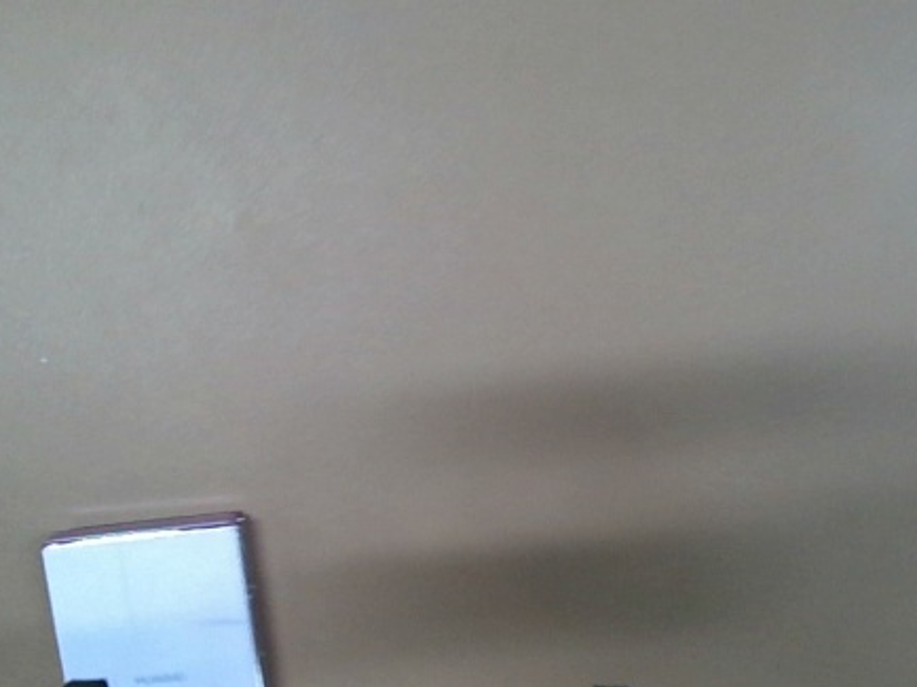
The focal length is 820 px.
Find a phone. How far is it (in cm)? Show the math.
Location: (159, 628)
Edges: (58, 646), (263, 621)
Size in pixels = sqrt((263 - 58)^2 + (646 - 621)^2) = 207 px
Real size ≈ 7.8 cm
Distance from the camera = focal length * real size / size in pixels = 820 * 7.8 / 207 = 30.9 cm
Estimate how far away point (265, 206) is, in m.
0.30
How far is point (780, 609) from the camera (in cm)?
31.6
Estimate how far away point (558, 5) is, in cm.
28.8
